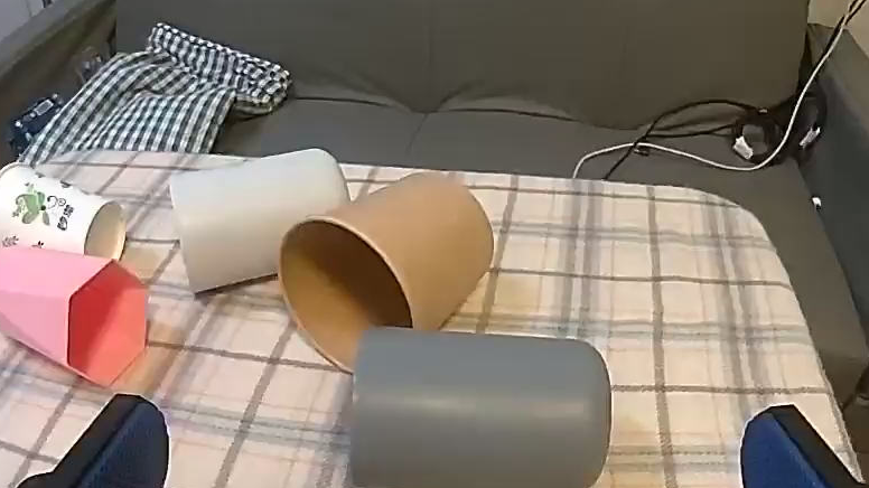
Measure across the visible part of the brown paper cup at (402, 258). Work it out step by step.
Physical span: about 11.6 cm
Opposite edges: (291, 311), (488, 219)
Span in pixels = sqrt((488 - 291)^2 + (311 - 219)^2) = 217 px
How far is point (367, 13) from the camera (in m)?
1.02
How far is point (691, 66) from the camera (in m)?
0.98
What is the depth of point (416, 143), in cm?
96.3
